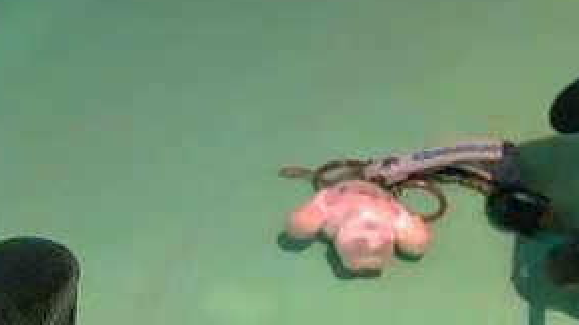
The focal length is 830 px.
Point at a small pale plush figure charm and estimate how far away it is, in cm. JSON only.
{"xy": [364, 217], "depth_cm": 31.3}
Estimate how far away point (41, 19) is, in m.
0.43
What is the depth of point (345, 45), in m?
0.41
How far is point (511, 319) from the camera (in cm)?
30.1
